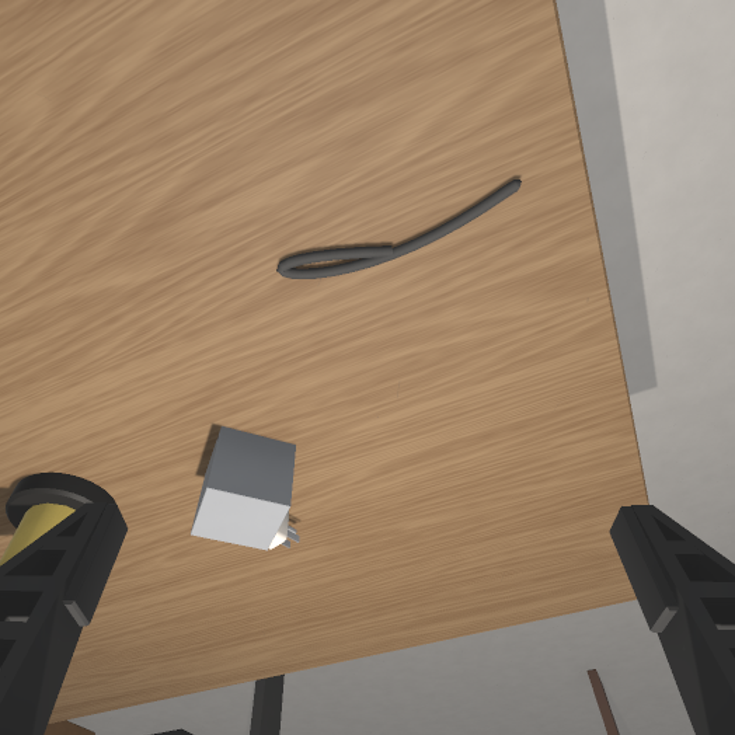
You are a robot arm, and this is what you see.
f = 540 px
I need to center on the cube. Shift left or right?
left

Tell me the along-axis distance from the gripper's tips to the cube. (in metres)
0.177

Looking at the gripper, is the spot at (312, 183) off to its left or its right?
left

Question for the scene: gripper goes 0.4 m ahead in its facing direction — is the spot at (157, 494) still beyond it? (yes/no)
no

